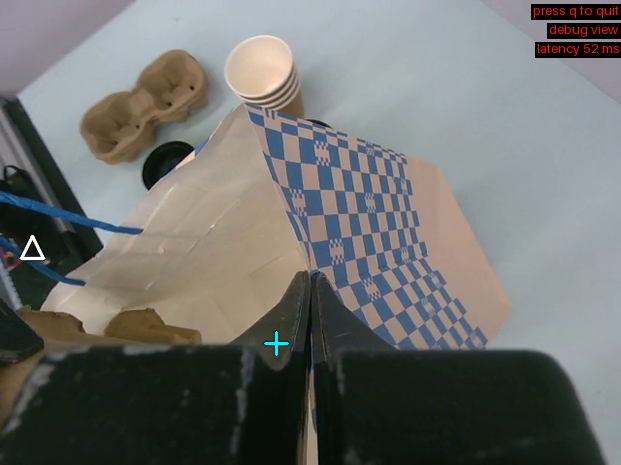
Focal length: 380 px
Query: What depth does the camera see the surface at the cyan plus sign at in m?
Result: 0.079
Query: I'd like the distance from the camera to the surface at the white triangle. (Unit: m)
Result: 0.611
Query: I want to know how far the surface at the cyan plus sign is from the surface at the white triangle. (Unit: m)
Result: 0.698
